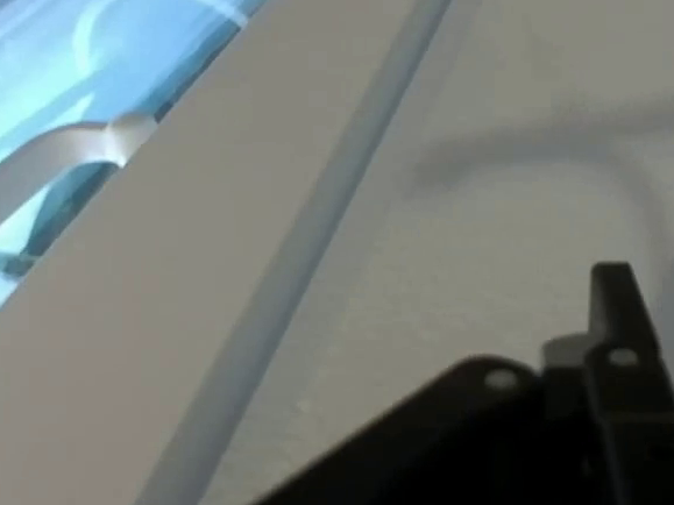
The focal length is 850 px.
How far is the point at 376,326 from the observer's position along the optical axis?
25.5 centimetres

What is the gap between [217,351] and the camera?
0.24 meters

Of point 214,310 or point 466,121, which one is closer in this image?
point 214,310

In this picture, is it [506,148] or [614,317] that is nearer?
[614,317]

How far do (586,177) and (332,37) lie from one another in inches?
5.43

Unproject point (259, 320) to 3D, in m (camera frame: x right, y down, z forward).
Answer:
(-0.021, 0.019, 0.255)

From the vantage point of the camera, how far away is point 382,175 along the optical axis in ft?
1.02

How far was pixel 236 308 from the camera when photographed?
0.834 feet

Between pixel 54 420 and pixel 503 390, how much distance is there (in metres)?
0.15

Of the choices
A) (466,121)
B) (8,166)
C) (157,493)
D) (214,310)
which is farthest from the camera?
(8,166)

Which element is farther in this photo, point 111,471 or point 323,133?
point 323,133

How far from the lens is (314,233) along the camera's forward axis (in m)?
0.29

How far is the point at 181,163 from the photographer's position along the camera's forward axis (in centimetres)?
31.8

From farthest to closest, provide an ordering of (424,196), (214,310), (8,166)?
1. (8,166)
2. (424,196)
3. (214,310)

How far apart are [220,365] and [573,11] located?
250 mm

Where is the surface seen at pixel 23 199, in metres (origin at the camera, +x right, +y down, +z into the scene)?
(-0.137, -0.024, 0.417)

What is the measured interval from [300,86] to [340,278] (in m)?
0.11

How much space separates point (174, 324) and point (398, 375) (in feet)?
0.21

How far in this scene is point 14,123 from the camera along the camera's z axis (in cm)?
125.3

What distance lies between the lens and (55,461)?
22.5 centimetres

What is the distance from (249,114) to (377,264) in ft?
0.32

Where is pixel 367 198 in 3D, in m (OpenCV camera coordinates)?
(0.011, -0.019, 0.302)

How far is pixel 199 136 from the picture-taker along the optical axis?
13.00 inches
